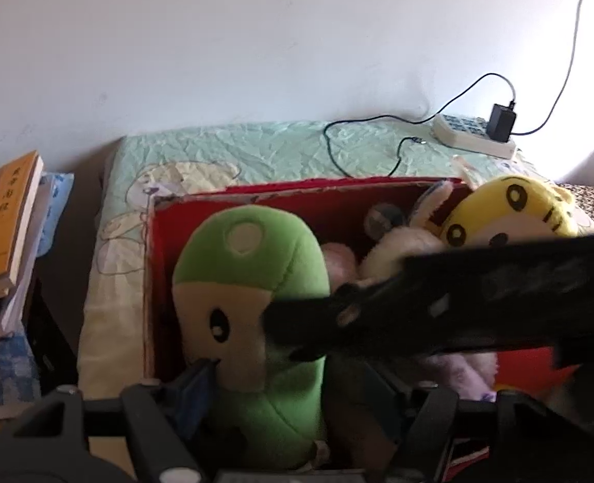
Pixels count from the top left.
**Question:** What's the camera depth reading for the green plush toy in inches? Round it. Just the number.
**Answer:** 5

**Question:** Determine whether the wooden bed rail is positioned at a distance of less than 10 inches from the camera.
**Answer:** not in this picture

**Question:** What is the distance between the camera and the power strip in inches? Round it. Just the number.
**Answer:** 26

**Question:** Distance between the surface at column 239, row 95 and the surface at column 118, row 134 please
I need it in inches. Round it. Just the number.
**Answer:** 8

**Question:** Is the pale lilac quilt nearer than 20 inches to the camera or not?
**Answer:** not visible

